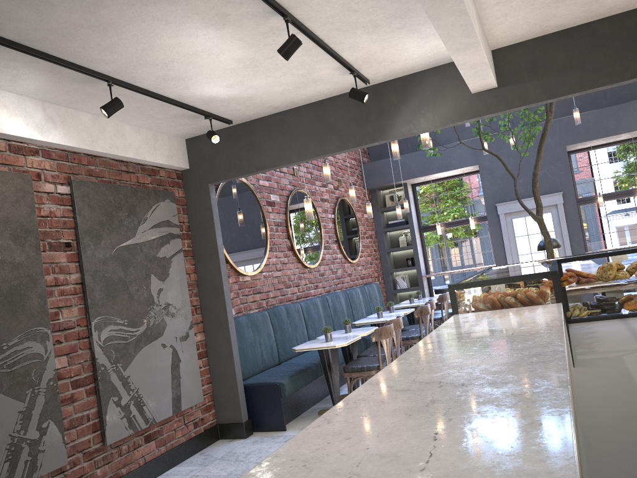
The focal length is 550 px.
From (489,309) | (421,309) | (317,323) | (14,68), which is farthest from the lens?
(317,323)

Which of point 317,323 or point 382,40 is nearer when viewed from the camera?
point 382,40

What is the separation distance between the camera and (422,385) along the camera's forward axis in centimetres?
132

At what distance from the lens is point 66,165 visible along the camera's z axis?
424 centimetres

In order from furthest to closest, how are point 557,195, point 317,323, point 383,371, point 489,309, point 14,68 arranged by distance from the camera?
point 557,195, point 317,323, point 14,68, point 489,309, point 383,371

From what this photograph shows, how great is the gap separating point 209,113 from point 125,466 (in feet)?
9.77

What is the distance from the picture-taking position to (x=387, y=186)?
36.7ft

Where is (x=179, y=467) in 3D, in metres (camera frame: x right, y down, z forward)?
(-1.19, 1.91, 4.72)

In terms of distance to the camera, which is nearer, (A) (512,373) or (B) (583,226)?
(A) (512,373)

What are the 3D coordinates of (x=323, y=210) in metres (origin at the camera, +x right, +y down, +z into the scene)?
(0.09, -0.54, 8.91)

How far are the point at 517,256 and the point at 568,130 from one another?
2.36 metres

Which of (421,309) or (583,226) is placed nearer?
(421,309)

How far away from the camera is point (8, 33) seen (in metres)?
3.00

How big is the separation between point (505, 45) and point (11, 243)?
3.89 metres

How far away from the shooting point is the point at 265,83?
14.2 feet

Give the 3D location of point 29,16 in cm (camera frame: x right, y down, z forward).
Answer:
(-150, -118, 286)

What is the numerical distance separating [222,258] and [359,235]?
5.10 metres

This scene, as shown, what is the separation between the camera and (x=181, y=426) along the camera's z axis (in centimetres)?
497

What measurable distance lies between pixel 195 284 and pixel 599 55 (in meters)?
4.02

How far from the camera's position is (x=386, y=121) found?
4.74 meters

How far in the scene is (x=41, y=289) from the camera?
381cm

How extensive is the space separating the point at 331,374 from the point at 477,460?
4.98 metres

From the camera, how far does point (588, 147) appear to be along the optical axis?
1012 cm
